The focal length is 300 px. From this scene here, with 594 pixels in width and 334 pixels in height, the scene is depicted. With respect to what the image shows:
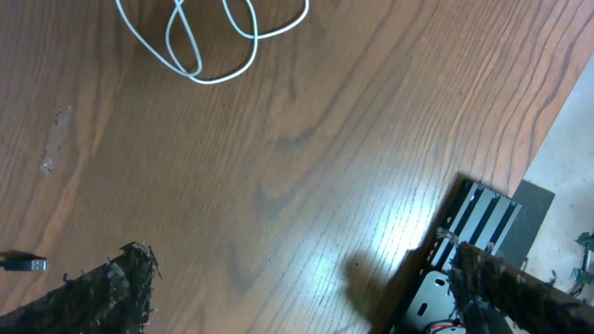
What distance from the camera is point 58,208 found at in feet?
1.121

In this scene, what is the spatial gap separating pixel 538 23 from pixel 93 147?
1.640 feet

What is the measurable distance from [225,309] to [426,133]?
0.305 m

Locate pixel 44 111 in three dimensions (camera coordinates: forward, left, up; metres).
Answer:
(0.330, 0.277, 0.060)

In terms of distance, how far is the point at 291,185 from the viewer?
0.336 m

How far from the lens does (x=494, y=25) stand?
12.41 inches

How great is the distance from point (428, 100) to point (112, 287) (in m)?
0.329

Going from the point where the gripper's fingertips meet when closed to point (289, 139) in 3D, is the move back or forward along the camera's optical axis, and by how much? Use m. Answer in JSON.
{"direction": "forward", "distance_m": 0.236}

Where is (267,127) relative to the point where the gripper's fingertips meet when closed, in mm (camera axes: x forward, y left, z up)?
(235, 29, 77)

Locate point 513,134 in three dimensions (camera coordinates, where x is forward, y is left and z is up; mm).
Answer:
(328, -241, 34)

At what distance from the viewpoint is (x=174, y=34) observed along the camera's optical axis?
31.9cm

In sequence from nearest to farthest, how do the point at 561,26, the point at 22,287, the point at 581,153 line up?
1. the point at 561,26
2. the point at 22,287
3. the point at 581,153

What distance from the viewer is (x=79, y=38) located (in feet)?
1.054

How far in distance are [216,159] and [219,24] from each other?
0.144 m

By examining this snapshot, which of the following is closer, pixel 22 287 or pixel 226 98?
pixel 226 98

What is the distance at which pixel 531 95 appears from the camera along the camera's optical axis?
32.3 cm

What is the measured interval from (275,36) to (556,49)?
0.299m

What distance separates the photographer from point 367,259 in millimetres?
345

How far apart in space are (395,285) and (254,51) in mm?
307

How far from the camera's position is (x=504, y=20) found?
12.38 inches

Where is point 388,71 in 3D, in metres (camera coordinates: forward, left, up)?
(0.322, -0.101, 0.101)

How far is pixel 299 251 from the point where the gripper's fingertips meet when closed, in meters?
0.257

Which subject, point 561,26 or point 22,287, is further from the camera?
point 22,287

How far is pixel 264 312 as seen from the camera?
0.353m

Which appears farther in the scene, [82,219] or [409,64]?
[82,219]

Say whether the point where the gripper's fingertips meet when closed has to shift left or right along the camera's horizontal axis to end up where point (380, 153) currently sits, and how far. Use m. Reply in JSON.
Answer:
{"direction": "right", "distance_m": 0.096}

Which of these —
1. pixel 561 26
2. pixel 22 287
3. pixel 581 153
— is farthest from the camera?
pixel 581 153
